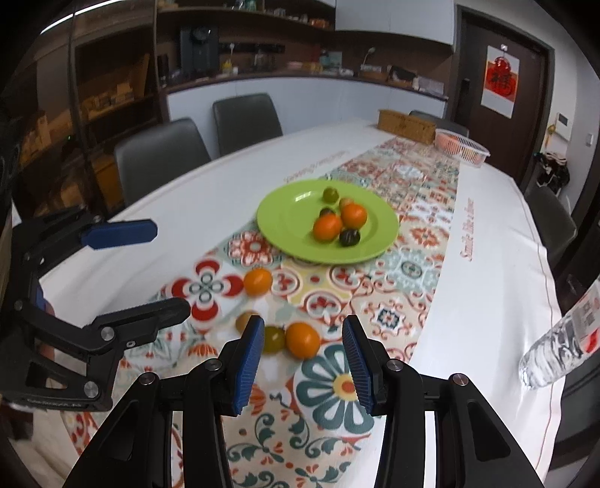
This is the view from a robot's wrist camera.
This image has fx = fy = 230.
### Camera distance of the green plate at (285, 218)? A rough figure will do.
Roughly 36 centimetres from the viewpoint.

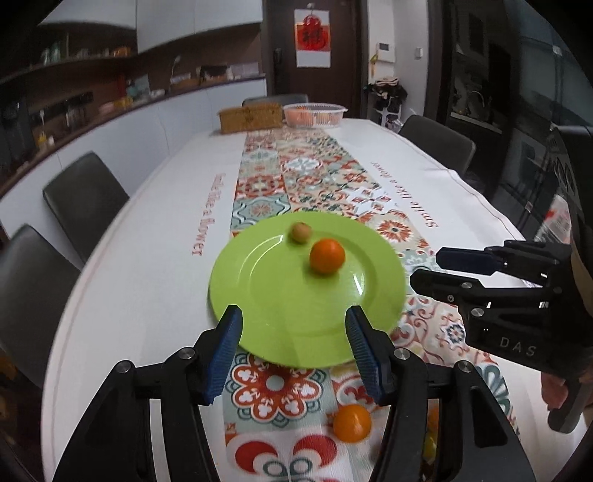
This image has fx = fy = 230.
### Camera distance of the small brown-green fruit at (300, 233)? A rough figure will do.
Roughly 29 centimetres from the viewpoint.

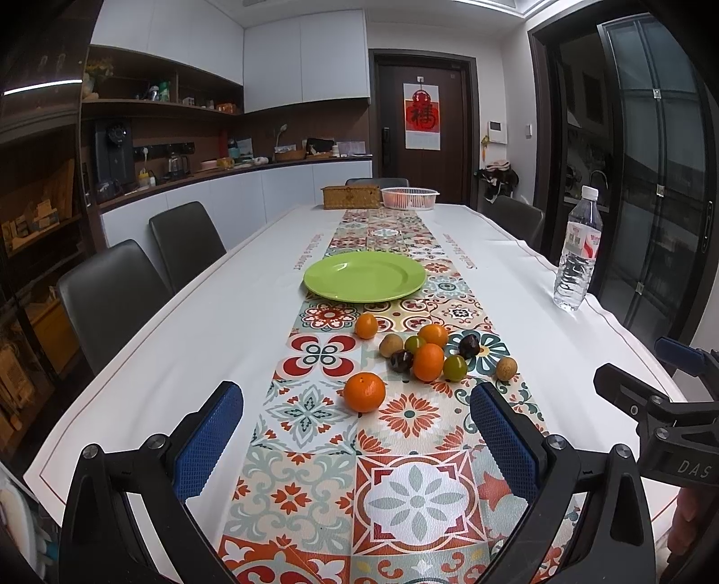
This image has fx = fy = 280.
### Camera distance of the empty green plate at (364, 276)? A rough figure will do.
Roughly 52 centimetres from the viewpoint.

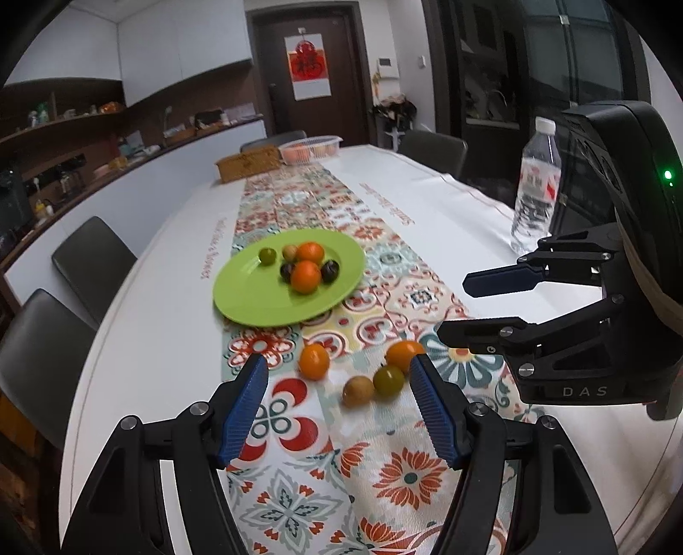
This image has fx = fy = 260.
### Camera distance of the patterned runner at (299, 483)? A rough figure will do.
Roughly 17 centimetres from the viewpoint.

